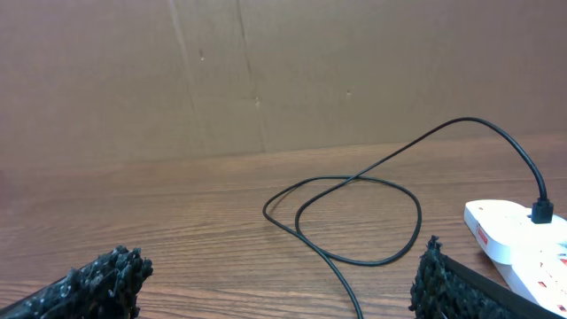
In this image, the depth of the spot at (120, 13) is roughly 59.3 centimetres.
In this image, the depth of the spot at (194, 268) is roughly 36.1 centimetres.
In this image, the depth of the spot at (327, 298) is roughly 29.3 centimetres.
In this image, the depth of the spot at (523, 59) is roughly 50.2 centimetres.
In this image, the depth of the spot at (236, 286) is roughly 32.5 centimetres.
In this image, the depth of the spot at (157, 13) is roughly 58.0 centimetres.
